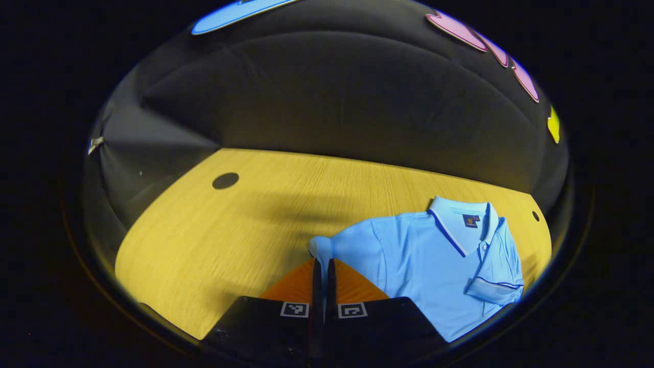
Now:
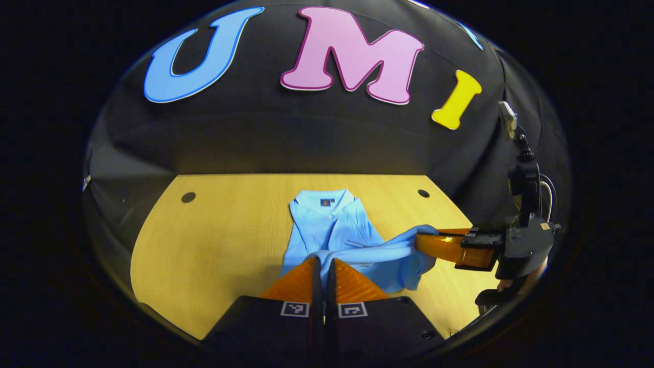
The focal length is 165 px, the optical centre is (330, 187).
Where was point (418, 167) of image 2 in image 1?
[532, 185]
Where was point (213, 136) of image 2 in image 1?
[293, 65]
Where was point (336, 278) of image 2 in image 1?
on the gripper
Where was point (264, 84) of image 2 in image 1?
out of view
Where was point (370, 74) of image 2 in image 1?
out of view
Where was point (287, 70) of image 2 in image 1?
out of view
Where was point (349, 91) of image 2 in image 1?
out of view
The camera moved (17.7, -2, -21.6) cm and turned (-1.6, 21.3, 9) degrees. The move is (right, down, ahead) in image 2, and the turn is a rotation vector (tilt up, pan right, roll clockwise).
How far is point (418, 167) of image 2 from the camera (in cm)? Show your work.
Same point in image 1: (532, 185)
Lens distortion: too large to triangulate
Depth: about 62.4 cm
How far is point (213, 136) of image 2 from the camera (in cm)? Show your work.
Same point in image 1: (293, 65)
Lens distortion: too large to triangulate
Depth: about 33.6 cm
